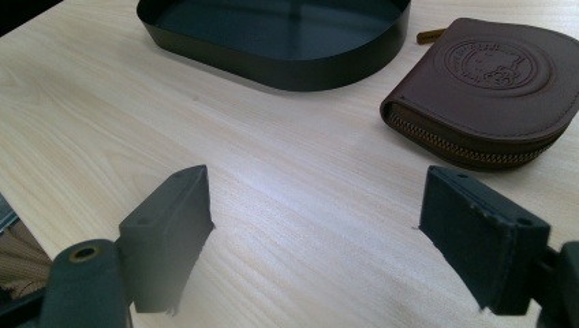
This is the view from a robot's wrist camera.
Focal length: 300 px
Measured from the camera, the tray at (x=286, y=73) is 0.221 m away.
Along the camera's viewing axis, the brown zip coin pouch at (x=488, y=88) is 0.164 m out.
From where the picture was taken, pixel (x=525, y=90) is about 0.158 m away.
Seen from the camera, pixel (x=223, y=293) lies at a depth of 0.153 m.
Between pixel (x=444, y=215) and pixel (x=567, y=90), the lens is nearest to pixel (x=444, y=215).
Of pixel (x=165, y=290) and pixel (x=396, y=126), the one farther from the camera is pixel (x=396, y=126).
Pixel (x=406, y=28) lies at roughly 0.235 m from the camera.
